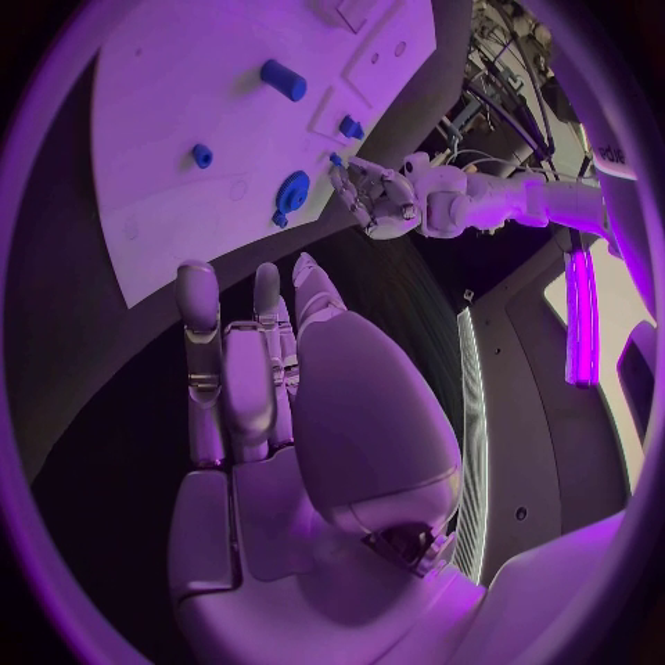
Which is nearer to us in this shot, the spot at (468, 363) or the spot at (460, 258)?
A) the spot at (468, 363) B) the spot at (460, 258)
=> A
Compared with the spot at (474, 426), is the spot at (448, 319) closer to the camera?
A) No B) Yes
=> A
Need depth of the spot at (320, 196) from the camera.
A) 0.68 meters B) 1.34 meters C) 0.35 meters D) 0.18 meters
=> C
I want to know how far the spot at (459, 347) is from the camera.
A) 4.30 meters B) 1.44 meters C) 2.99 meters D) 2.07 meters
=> D
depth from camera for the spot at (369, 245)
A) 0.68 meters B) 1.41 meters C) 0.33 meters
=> B
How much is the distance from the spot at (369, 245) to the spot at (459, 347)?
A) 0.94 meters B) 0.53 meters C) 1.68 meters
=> C
